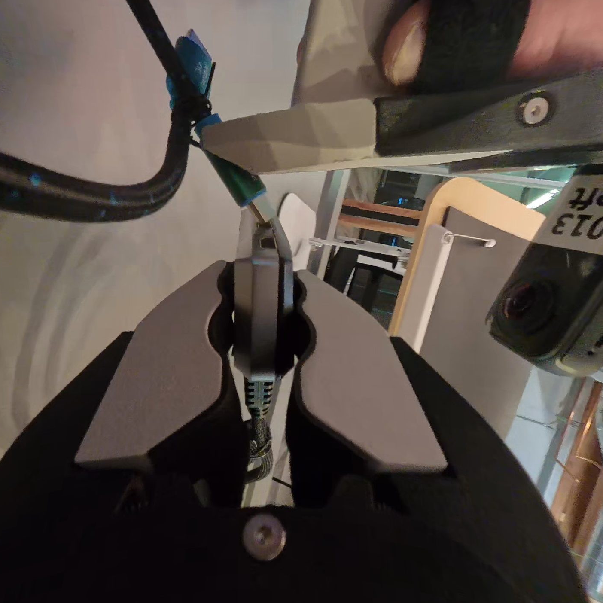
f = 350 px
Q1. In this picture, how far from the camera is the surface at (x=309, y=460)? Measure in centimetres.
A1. 7.4 cm

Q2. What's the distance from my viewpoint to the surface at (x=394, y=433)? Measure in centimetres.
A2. 7.1 cm

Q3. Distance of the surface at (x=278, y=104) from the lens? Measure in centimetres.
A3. 32.2 cm

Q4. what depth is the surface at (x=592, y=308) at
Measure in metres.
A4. 0.140 m

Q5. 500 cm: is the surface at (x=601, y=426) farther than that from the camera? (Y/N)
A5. N

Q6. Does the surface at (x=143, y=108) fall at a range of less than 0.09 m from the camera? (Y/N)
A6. N

